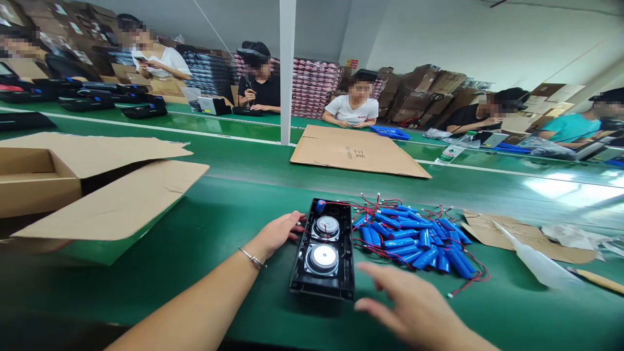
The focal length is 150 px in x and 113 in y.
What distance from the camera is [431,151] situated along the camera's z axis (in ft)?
6.152

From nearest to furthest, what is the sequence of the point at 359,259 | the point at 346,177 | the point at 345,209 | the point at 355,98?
the point at 359,259
the point at 345,209
the point at 346,177
the point at 355,98

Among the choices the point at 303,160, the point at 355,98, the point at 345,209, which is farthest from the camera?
the point at 355,98

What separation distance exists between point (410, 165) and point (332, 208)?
0.580m

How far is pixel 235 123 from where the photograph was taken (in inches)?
54.02

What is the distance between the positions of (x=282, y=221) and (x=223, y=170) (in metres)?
0.373

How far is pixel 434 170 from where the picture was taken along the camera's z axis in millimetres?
824

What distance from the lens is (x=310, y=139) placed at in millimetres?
930

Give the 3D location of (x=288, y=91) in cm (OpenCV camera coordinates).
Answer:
(-9.6, -45.6, 62.3)

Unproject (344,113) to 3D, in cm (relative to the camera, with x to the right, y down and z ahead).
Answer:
(28.9, -73.3, 136.4)

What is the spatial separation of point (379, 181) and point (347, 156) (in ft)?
0.763

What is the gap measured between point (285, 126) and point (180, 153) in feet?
1.587

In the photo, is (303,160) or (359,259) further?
(303,160)

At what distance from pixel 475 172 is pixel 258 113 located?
1.616m

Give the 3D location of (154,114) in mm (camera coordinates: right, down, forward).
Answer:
(-1102, -571, 1069)

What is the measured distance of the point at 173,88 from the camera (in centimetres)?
173.7

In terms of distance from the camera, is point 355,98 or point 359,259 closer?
point 359,259

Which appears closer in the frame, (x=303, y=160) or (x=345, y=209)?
(x=345, y=209)

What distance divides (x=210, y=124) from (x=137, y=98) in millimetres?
568

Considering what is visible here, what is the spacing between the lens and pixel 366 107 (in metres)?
1.230

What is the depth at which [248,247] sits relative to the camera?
257 millimetres

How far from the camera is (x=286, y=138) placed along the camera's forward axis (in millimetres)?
781

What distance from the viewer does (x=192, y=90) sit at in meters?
1.133
